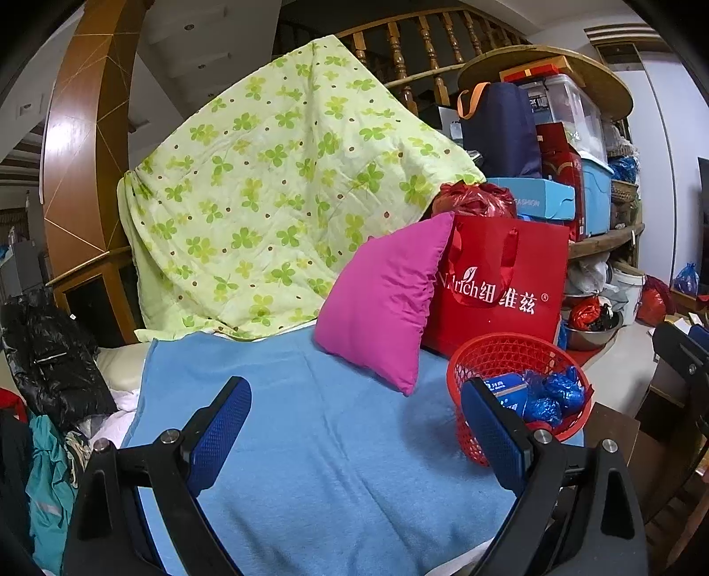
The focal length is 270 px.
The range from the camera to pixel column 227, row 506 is 12.2 in.
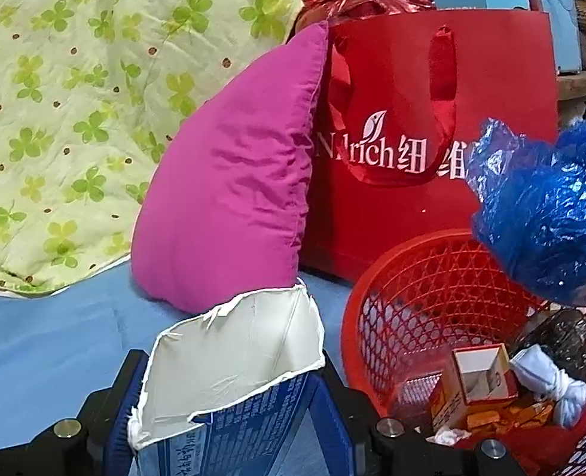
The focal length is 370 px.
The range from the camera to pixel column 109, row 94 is 33.8 in.
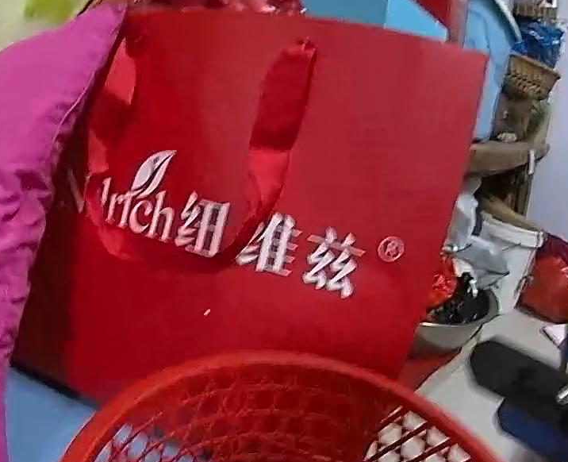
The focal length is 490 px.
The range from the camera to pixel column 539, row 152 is 68.0 in.
